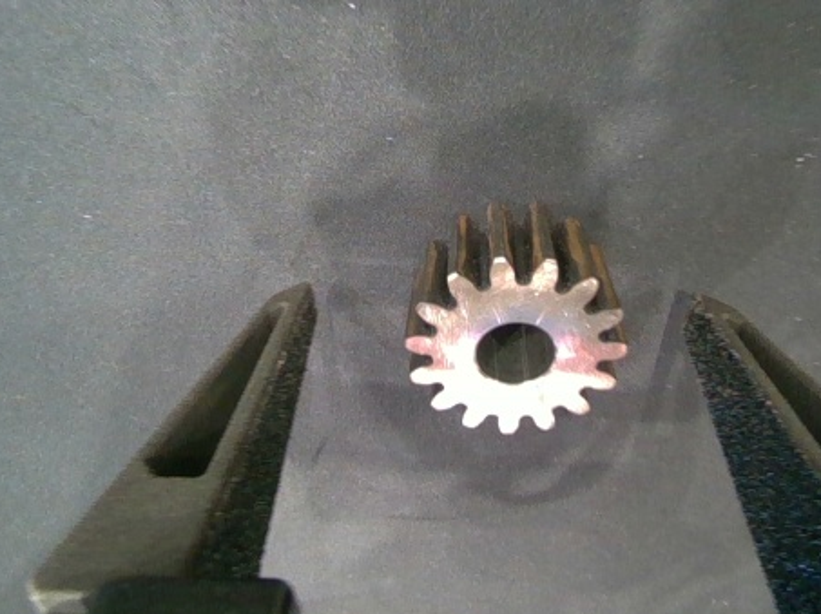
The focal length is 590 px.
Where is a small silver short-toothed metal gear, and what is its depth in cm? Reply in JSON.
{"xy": [526, 290], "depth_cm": 10.6}
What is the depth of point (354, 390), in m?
0.153
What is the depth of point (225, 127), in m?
0.114
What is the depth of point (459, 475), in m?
0.171
